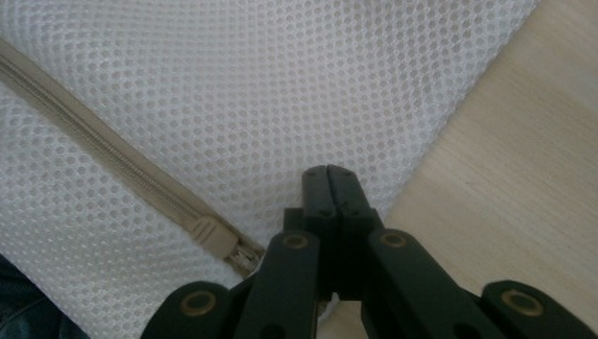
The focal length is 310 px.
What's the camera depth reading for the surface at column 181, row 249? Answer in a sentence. The camera sees the surface at column 181, row 249 at a depth of 9.8 centimetres.
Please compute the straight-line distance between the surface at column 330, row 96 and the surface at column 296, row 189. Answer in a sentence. The segment joining the surface at column 330, row 96 and the surface at column 296, row 189 has a length of 3.4 centimetres.
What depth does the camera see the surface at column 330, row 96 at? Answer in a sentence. The distance between the camera and the surface at column 330, row 96 comes out to 10.4 centimetres.
